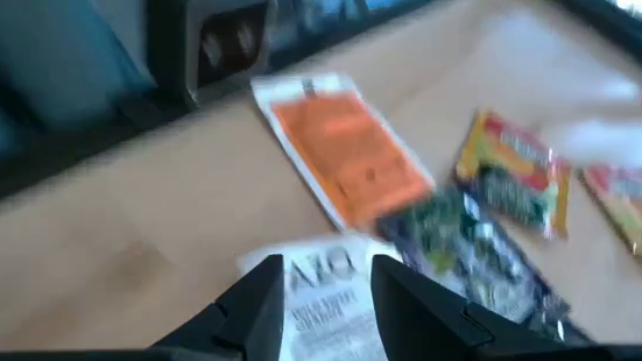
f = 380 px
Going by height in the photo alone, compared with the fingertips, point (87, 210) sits higher.
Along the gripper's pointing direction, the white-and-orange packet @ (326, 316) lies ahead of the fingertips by 0.4 in.
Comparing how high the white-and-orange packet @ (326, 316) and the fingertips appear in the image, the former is lower.
